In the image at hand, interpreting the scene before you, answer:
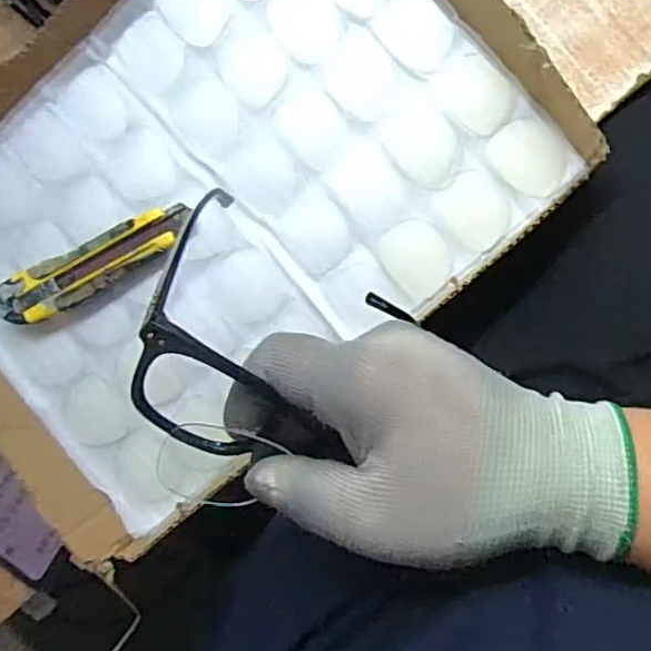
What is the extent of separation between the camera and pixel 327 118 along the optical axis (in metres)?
0.442

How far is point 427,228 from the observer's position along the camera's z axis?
1.425 feet

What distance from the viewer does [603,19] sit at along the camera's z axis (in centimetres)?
40.6

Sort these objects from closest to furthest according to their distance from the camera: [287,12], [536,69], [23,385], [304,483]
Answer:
[304,483]
[536,69]
[287,12]
[23,385]

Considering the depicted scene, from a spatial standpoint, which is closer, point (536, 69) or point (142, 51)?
point (536, 69)

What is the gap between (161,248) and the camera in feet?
1.533

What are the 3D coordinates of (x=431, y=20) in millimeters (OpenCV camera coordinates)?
(72, -207, 418)

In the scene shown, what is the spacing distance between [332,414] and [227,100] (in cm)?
29.9

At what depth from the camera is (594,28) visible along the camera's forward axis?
1.340ft

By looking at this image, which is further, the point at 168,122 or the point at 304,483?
the point at 168,122

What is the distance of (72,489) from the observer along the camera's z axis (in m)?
0.487

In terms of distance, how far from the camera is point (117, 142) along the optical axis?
1.581 ft

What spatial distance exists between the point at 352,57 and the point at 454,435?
1.004ft

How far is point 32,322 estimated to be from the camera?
47.9 cm

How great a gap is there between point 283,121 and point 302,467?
0.277m

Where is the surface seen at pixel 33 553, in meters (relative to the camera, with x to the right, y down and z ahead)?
(-0.215, 0.167, 0.522)

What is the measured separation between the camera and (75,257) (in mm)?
476

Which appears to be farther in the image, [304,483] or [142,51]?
[142,51]

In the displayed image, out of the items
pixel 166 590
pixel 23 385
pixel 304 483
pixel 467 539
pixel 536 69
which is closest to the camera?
pixel 467 539

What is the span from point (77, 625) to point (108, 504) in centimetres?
27.1

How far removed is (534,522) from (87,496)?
0.357 meters

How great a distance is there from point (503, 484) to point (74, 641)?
2.009 feet

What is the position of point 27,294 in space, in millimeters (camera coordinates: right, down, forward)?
(-210, -24, 477)
